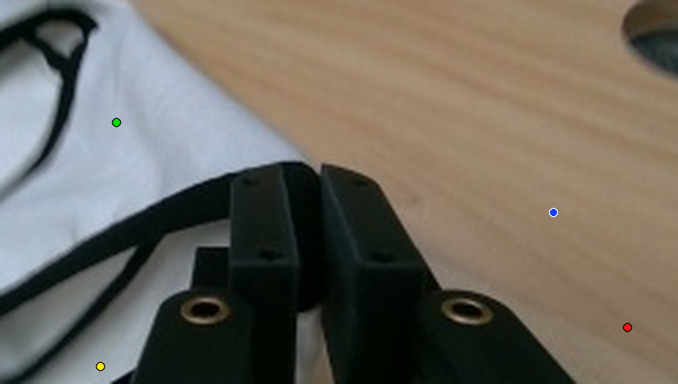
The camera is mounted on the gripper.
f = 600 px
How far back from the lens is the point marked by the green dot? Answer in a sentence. It's about 0.185 metres away.
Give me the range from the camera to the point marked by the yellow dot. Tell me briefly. Looks like 0.137 metres.
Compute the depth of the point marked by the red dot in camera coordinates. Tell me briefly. About 0.147 metres from the camera.
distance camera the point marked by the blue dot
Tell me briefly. 0.167 metres or so.
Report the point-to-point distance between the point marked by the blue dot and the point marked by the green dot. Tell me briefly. Around 0.131 metres.
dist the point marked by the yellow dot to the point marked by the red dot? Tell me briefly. Best guess: 0.122 metres.
